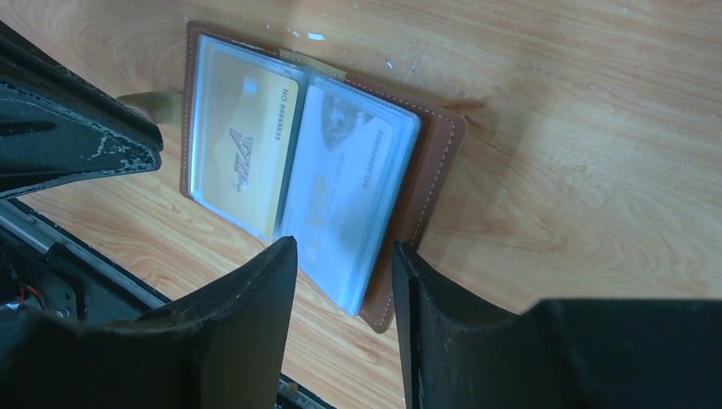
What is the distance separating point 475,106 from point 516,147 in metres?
0.024

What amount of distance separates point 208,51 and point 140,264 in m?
0.182

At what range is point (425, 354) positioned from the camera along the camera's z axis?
0.254 ft

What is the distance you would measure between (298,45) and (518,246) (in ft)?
0.447

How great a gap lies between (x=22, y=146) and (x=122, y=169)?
0.029m

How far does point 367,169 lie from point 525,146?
0.210ft

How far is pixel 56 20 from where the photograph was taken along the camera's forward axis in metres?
0.236

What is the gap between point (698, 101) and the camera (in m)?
0.120

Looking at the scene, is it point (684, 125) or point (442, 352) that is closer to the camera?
point (442, 352)

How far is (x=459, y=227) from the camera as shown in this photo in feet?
0.548

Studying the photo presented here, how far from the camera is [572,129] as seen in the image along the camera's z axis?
0.137 m

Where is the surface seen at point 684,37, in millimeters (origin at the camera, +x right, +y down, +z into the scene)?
(105, -53, 117)

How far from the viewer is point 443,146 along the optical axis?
5.85 inches

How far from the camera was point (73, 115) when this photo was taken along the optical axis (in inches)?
4.82

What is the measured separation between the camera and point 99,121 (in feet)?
0.419

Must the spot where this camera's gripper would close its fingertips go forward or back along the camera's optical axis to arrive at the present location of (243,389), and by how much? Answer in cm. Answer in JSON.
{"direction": "back", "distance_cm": 6.6}

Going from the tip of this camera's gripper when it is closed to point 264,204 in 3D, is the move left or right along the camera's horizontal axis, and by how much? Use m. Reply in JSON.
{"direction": "left", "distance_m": 0.043}

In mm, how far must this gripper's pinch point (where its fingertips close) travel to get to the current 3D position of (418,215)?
36

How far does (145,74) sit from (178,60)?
3.0 cm

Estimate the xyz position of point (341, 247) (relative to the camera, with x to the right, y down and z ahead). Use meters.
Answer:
(-0.007, 0.021, 0.170)

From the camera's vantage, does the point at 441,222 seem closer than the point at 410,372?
No

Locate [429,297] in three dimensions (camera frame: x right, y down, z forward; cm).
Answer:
(1.7, 2.2, 8.5)

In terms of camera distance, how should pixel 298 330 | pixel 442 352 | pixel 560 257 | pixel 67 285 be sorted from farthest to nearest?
1. pixel 67 285
2. pixel 298 330
3. pixel 560 257
4. pixel 442 352

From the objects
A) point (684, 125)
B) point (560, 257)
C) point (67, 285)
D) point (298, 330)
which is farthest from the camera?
point (67, 285)

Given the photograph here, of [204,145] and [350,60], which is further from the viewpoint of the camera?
[204,145]

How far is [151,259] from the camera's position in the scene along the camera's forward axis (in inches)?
10.72

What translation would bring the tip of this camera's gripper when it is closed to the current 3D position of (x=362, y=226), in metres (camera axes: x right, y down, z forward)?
(0.008, -0.008, 0.012)
